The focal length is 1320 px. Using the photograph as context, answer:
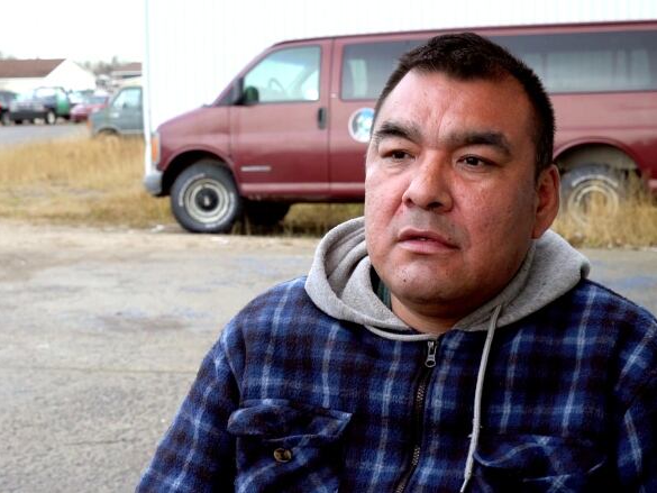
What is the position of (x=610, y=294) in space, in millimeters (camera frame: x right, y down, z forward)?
(451, 77, 2123)

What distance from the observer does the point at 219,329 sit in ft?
23.1

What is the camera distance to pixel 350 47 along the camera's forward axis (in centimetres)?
1159

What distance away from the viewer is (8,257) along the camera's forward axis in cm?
1000

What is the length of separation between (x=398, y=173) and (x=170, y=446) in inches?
23.7

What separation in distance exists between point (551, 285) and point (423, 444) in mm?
322

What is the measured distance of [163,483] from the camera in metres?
2.21

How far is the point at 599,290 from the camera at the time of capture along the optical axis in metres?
2.12

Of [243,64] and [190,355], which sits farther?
[243,64]

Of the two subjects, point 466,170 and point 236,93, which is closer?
point 466,170

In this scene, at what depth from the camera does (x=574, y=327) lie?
6.75 ft

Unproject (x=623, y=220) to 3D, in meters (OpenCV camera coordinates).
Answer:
(2.37, -0.21, 10.67)

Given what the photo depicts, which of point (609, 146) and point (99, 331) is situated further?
point (609, 146)

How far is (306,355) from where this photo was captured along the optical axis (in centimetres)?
214

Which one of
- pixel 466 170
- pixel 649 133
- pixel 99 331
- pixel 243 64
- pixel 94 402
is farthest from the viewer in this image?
pixel 243 64

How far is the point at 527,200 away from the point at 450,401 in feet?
1.13

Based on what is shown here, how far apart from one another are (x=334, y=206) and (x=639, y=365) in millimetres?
12072

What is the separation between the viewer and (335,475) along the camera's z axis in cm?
209

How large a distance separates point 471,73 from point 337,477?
0.67 m

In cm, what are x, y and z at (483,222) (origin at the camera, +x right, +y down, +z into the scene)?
(24, -4, 204)

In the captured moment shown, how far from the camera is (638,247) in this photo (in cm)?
1041

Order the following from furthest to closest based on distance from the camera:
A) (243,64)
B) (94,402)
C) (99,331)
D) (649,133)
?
(243,64) → (649,133) → (99,331) → (94,402)

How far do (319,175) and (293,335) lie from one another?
9405 millimetres
